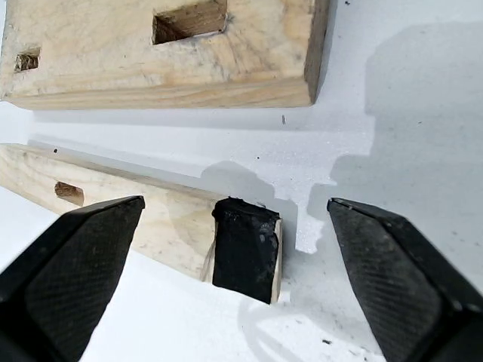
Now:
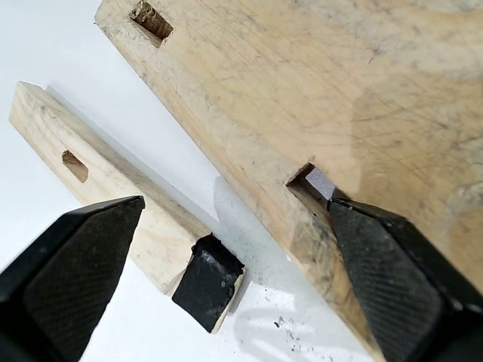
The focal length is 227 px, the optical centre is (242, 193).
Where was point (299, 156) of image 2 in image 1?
moved
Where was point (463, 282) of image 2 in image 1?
on the gripper
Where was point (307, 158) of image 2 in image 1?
moved
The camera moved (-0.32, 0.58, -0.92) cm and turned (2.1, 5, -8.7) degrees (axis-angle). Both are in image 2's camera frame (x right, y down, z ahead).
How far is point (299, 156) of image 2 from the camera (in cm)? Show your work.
In image 1: it moved, so can't triangulate
Depth ~ 9.3 cm
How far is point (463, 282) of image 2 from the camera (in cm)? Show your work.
In image 1: it moves with the camera, so can't triangulate
Depth ~ 5.2 cm
